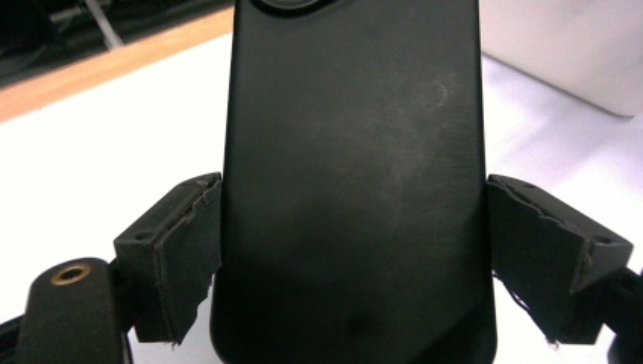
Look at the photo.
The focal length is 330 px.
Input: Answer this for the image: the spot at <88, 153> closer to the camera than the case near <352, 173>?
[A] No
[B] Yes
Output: A
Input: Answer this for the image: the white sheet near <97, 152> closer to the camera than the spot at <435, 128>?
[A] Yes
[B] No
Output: B
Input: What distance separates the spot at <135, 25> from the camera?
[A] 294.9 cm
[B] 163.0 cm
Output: B
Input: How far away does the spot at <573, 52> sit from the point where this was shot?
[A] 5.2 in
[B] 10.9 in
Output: B
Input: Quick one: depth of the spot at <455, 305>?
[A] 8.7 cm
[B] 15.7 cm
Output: A
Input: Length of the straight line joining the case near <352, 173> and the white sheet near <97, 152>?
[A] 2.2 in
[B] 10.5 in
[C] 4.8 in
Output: B
